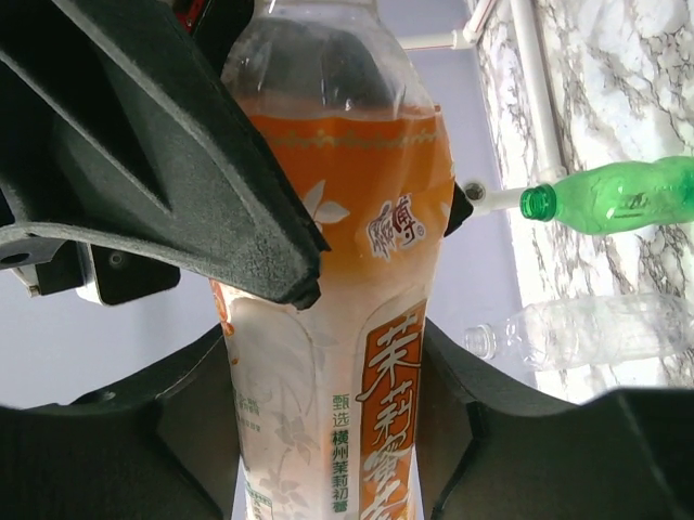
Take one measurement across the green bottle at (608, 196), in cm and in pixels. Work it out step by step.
True size ≈ 5.6 cm
Endpoints: (604, 166), (614, 232)
Apparent size = √((614 − 604)² + (232 − 166)²) = 67 px
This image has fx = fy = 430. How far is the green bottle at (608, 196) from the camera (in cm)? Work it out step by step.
Distance = focal length × true size / apparent size = 430 × 5.6 / 67 = 35.9 cm
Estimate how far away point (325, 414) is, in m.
0.102
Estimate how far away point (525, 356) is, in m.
0.382
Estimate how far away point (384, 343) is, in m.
0.100
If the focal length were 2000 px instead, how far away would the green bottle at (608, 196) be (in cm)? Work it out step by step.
Distance = focal length × true size / apparent size = 2000 × 5.6 / 67 = 167.2 cm
